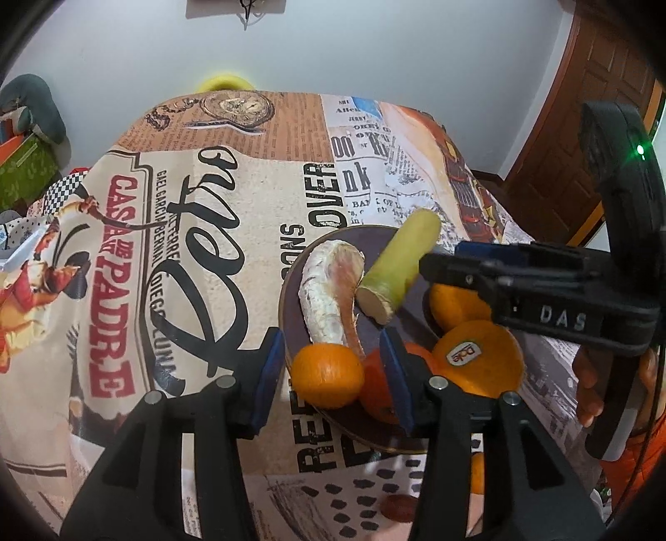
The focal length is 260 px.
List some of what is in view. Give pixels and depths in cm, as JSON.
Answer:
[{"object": "peeled citrus segment", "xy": [330, 293], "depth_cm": 15.9}, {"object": "small mandarin", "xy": [327, 374], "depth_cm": 11.3}, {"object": "newspaper-print cloth", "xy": [200, 233], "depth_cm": 20.4}, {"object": "sticker", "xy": [463, 353], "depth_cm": 12.8}]

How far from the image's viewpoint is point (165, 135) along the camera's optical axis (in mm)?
264

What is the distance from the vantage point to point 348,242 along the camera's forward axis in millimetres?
217

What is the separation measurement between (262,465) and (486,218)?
0.39 m

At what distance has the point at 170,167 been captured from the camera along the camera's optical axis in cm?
24.9

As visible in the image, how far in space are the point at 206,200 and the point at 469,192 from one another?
0.37 m

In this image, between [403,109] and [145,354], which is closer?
[145,354]

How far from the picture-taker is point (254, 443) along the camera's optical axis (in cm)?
12.0

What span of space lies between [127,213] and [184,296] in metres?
0.14

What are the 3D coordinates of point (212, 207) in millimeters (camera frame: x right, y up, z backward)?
(-118, 59, -225)

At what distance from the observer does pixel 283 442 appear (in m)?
0.12

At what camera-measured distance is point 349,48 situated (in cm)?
84.5

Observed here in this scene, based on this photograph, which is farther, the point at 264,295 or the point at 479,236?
the point at 479,236

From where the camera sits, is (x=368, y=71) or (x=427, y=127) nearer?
(x=427, y=127)

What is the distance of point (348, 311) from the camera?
6.70 inches

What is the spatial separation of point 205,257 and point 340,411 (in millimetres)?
158

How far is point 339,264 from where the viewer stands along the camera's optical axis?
180 millimetres

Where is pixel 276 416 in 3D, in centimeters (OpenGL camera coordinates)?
(-3.4, -8.9, -13.2)
